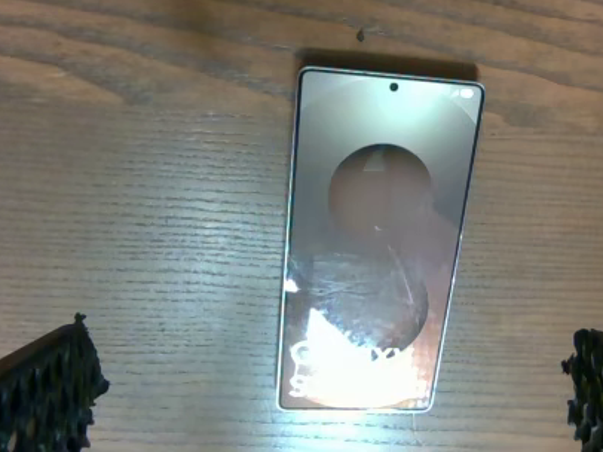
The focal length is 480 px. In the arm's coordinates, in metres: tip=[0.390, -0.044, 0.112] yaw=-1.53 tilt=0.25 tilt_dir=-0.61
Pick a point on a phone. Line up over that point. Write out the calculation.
Phone: at (383, 125)
Spot straight below the gripper: (303, 195)
Offset right in the image ~ 0.033 m
Offset up in the image ~ 0.030 m
Image right, in the arm's axes = (cos(yaw), sin(yaw)) = (cos(-1.53), sin(-1.53)) = (0.041, -0.999)
Image up, in the arm's axes = (-sin(yaw), cos(yaw)) = (0.999, 0.041)
Move = offset right * image right + offset up * image up = 0.033 * (0.041, -0.999) + 0.030 * (0.999, 0.041) = (0.031, -0.032) m
Target = tip + move = (0.390, -0.044) + (0.031, -0.032) = (0.421, -0.076) m
Distance to move = sqrt(0.031**2 + (-0.032)**2) = 0.045 m
Lined up already (within 0.02 m)? 0.045 >= 0.02, so no
